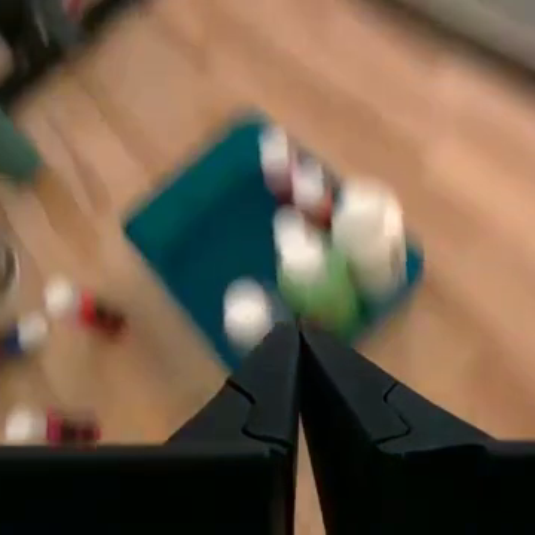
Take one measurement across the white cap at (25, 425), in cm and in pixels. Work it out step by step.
Real span ≈ 3.3 cm
Endpoints: (6, 425), (46, 425)
Apparent span = 46 - 6 = 40 px
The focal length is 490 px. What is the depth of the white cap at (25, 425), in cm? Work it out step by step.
Depth = focal length * real span / apparent span = 490 * 3.3 / 40 = 40.4 cm
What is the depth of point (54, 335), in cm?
55.3
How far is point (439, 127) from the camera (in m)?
0.505
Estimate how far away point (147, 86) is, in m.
0.669
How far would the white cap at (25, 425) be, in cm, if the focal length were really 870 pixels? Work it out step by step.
Depth = focal length * real span / apparent span = 870 * 3.3 / 40 = 71.8 cm
